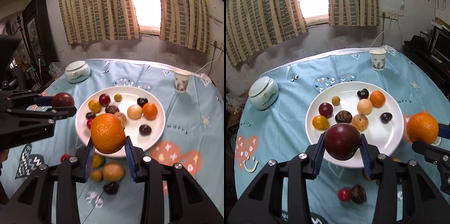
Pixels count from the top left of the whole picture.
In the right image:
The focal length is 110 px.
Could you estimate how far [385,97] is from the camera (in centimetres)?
28.0

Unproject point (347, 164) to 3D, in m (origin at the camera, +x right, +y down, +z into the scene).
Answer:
(0.019, 0.108, 0.200)

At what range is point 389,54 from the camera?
1.572ft

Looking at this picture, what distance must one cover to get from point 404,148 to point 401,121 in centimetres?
7.4

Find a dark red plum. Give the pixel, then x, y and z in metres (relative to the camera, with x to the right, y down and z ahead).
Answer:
(342, 141), at (0.004, 0.027, 0.096)

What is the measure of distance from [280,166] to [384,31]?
1.262m

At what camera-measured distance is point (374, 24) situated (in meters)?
0.646

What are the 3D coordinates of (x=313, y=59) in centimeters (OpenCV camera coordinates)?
(-13.5, -28.1, 50.7)

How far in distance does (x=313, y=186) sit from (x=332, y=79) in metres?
0.360

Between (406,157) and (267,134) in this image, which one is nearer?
(406,157)

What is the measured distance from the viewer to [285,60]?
0.891 meters

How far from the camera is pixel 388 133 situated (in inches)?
9.80

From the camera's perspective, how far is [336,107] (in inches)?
12.32

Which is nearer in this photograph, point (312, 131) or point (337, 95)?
point (312, 131)

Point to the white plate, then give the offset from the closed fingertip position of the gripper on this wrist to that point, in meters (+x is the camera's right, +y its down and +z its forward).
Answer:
[387,136], offset (0.120, 0.032, 0.114)

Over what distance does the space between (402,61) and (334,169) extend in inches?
21.85

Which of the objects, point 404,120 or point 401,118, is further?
point 404,120

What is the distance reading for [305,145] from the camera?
0.258 meters

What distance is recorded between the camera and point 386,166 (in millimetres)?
63
